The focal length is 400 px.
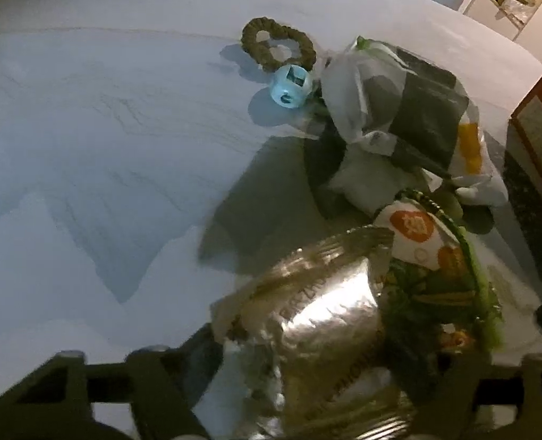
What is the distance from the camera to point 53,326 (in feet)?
0.52

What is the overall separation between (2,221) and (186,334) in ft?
0.38

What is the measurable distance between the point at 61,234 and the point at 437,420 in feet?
0.61

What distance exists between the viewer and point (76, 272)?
0.576 ft

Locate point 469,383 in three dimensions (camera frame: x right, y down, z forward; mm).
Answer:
(45, 37, 76)

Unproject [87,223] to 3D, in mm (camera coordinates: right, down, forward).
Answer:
(-96, 1, 191)

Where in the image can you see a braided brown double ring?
(277, 42)

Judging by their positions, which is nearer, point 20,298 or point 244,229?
point 20,298

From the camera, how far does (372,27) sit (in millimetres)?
437

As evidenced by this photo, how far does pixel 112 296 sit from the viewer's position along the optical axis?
6.88 inches

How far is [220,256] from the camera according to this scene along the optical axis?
204 millimetres

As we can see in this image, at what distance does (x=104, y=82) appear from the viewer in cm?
25.2

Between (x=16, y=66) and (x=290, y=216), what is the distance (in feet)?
0.77

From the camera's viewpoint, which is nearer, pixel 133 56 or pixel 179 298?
pixel 179 298

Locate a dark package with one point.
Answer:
(428, 111)

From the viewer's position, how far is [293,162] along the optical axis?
25.7cm

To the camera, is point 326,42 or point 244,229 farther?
point 326,42

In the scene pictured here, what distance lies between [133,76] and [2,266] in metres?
0.16

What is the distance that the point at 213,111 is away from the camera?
26.6cm
